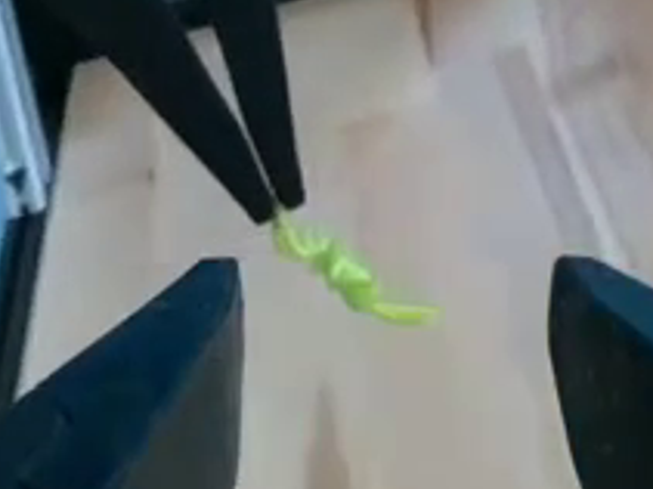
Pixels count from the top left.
(1) Estimate the distance from the camera to the point at (608,26).
Solution: About 439 millimeters from the camera.
(2) Work out how far the point at (103,239) is from the camera's viewpoint.
Solution: The point at (103,239) sits about 442 millimeters away.
(3) how far between the point at (456,177) and the point at (41,159)
Solution: Just about 203 millimeters.
(4) depth of the point at (642,450)
Solution: The point at (642,450) sits about 86 millimeters away.
(5) how far is it the point at (642,450) to the point at (103,239)
Solution: approx 378 millimeters
(6) Work out how far the point at (13,109) is from the camera's viewpoint.
Solution: Roughly 474 millimeters from the viewpoint.
(7) For this image, determine the depth of the point at (168,41).
Solution: 164 millimeters or so.
(8) How much distance separates the camera from the point at (41,159)?
Solution: The point at (41,159) sits about 480 millimeters away.
